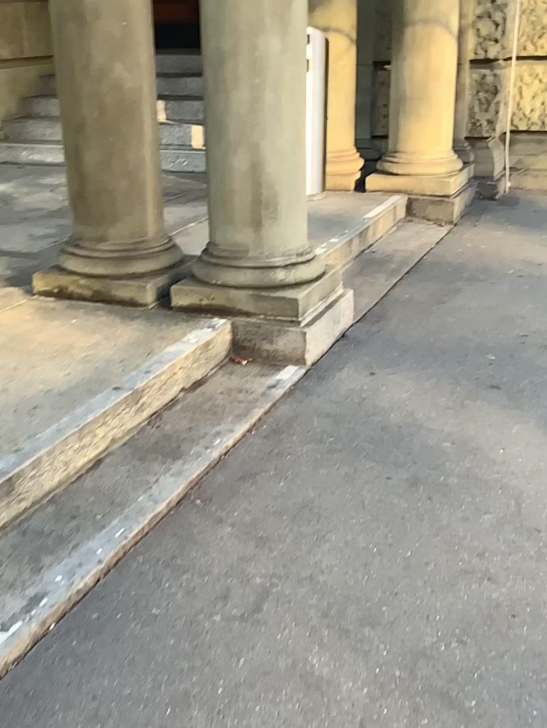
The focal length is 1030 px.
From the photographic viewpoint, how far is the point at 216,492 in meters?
3.09

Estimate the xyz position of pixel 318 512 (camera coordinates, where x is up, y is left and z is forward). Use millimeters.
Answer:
(-434, -131, 2991)

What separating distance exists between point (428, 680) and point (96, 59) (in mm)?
2939

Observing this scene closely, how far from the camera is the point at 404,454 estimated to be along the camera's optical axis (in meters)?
3.36

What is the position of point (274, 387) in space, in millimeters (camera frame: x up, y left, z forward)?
(-88, -5, 3862)

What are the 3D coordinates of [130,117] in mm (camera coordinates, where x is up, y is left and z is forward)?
(1022, 595, 4310)

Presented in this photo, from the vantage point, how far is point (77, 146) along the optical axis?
4388 mm

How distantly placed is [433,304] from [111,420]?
207cm

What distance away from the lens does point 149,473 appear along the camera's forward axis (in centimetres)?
314

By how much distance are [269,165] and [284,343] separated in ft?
2.33

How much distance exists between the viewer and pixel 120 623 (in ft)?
8.06

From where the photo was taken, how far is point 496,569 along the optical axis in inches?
107

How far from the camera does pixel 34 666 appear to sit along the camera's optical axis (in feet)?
7.49

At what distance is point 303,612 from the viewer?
252cm

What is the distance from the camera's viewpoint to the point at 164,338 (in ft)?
12.9
